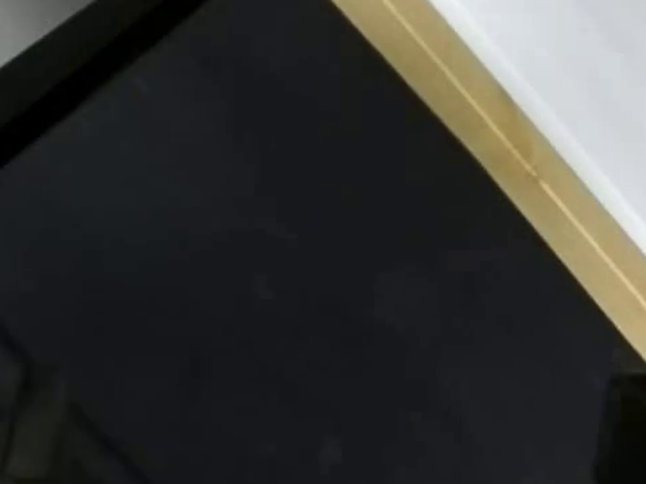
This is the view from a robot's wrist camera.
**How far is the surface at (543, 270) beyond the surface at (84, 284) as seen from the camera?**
20 centimetres

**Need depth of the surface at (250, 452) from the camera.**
30 centimetres

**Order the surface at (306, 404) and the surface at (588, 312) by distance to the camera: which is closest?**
the surface at (306, 404)

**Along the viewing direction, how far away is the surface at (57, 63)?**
35 centimetres

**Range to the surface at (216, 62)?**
38 centimetres

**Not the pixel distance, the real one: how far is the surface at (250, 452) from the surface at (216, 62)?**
16 centimetres

